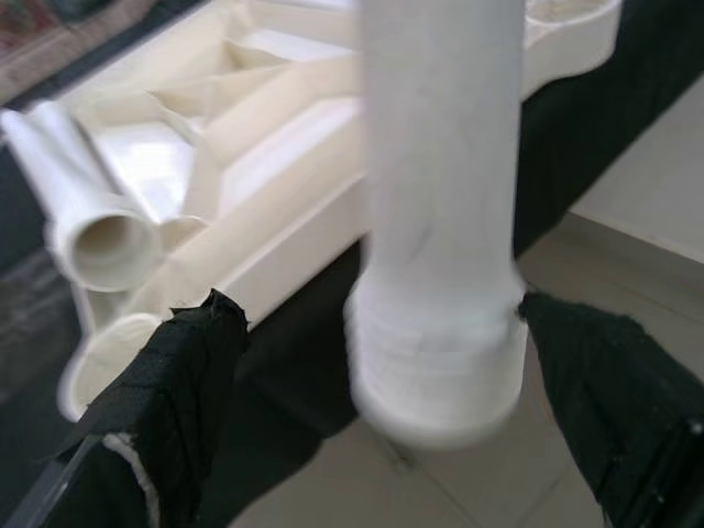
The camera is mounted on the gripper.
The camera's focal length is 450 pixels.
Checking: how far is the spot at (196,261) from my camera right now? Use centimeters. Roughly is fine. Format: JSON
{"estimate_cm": 22}

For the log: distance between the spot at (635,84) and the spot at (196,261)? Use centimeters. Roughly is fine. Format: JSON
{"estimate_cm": 32}

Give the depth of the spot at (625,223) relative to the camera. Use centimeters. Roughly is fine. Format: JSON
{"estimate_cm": 90}

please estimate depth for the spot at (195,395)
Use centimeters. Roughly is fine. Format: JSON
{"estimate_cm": 7}

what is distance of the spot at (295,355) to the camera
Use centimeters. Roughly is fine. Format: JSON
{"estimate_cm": 22}

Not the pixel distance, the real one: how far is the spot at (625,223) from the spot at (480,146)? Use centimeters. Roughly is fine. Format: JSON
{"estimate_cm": 95}

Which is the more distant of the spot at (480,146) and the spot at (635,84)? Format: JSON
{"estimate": "spot at (635,84)"}

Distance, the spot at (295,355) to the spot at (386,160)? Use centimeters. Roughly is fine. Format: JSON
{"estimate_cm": 15}

